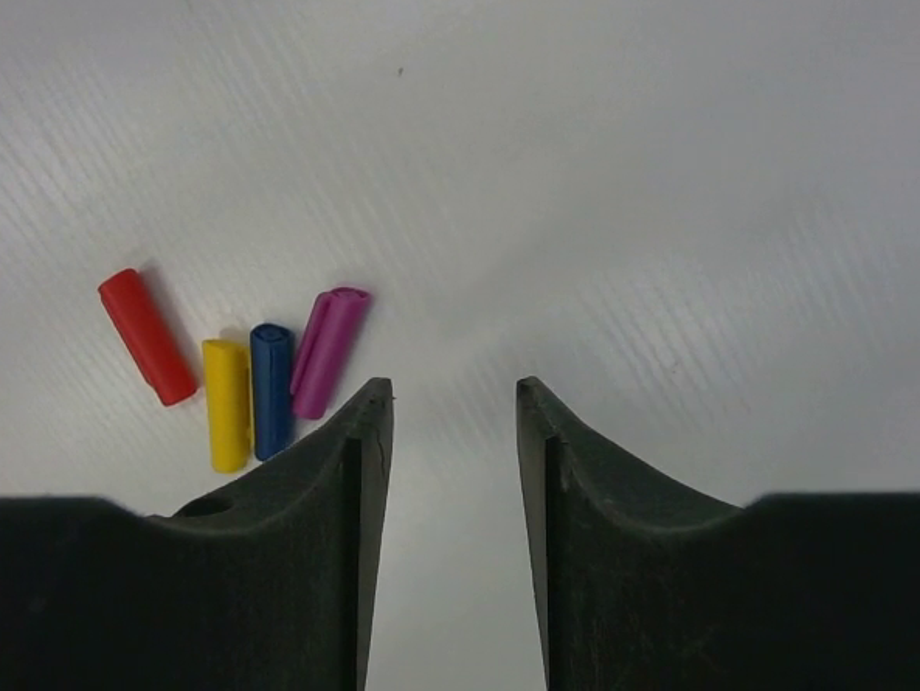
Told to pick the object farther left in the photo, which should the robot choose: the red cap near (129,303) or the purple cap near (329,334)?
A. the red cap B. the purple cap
A

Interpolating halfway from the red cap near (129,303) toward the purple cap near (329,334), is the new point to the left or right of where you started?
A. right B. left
A

